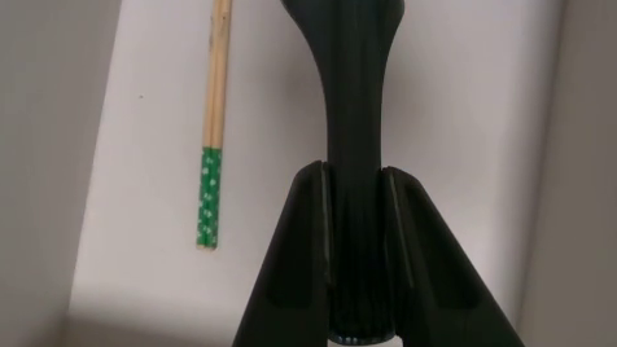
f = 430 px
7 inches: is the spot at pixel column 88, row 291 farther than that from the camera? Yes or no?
yes
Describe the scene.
Two black gripper fingers are around a long, shiny black utensil above a pale surface. To the left lie thin wooden chopsticks with green, white-patterned ends. Pale walls or edges run along both sides.
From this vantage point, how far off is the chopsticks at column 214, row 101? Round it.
Close to 13 inches.
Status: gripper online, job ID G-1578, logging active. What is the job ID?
G-1578
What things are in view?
Chopsticks, a black utensil, black gripper fingers, a pale surface
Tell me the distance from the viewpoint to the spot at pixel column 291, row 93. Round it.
13 inches or so.
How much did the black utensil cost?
I can't tell its price from a photo.
